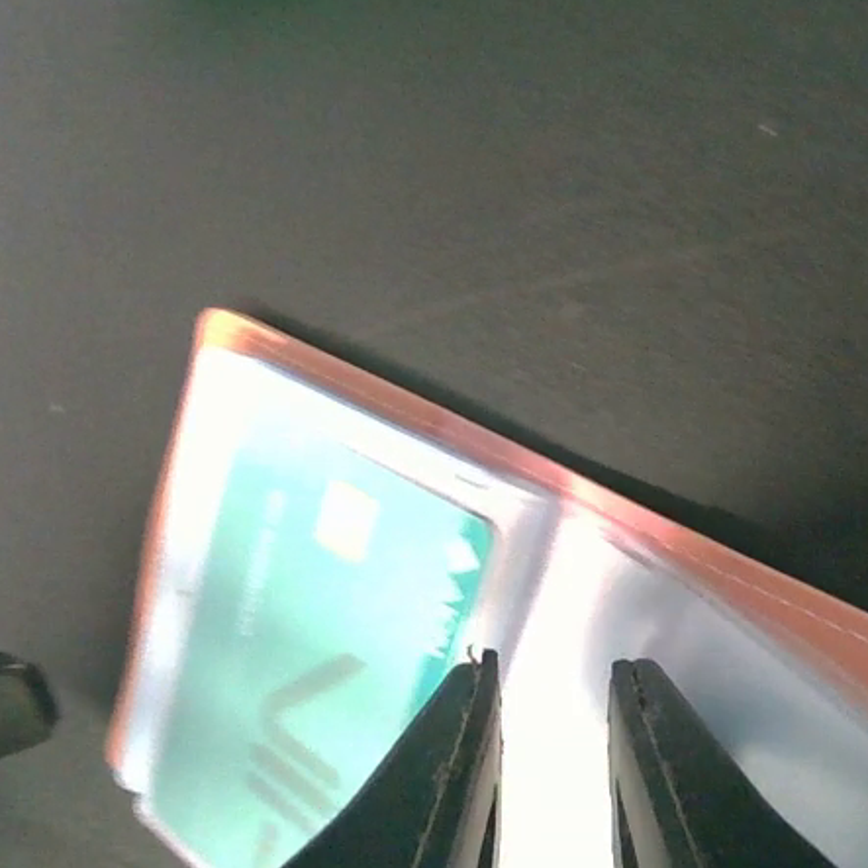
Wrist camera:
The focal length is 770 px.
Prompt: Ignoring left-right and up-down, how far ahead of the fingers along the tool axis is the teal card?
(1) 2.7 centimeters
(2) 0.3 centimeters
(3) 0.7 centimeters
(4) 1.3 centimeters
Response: 1

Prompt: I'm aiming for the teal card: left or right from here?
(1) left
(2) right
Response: 1

